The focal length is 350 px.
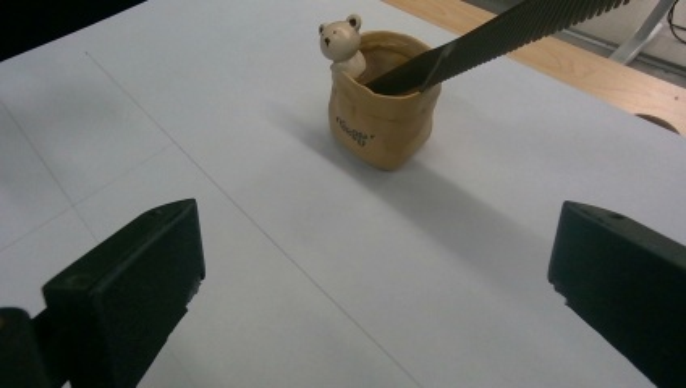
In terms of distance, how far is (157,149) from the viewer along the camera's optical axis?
0.31 meters

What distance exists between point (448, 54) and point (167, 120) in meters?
0.26

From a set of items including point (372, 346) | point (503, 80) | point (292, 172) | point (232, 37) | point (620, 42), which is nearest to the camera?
point (372, 346)

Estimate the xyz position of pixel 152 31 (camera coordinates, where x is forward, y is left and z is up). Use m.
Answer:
(0.412, 0.223, 0.193)

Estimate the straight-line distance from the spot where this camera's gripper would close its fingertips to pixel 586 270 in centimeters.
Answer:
5.8

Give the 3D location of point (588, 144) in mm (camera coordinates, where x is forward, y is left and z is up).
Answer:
(293, -207, 42)

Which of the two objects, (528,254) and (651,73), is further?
(651,73)

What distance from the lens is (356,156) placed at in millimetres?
283

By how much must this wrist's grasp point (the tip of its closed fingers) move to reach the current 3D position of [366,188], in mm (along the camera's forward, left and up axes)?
(165, -11, 13)

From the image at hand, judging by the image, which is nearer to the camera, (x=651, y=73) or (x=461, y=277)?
(x=461, y=277)

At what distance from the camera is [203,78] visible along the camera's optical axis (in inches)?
14.24

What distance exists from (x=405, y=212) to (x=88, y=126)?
0.997ft

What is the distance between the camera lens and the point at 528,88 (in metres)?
0.33

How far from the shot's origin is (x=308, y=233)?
0.26 meters

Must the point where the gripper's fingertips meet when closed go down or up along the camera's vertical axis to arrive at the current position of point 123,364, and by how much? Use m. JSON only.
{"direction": "down", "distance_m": 0.022}

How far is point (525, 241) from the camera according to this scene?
24.6 cm

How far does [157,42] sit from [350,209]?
0.32m

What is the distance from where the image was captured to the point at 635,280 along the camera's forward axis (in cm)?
7.0

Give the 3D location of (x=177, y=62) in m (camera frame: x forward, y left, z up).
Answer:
(0.379, 0.178, 0.144)

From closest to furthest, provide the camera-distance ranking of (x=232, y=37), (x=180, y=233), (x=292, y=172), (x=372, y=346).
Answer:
(x=180, y=233) < (x=372, y=346) < (x=292, y=172) < (x=232, y=37)

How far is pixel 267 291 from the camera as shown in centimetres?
23.4

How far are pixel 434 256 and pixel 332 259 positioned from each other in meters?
0.07

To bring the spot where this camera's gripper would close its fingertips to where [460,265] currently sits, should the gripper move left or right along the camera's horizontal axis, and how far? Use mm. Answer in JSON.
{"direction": "right", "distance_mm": 72}

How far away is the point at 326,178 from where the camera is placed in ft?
0.93

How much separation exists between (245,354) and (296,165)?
147mm

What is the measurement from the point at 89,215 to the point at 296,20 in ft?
0.99

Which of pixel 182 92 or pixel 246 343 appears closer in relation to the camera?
pixel 246 343
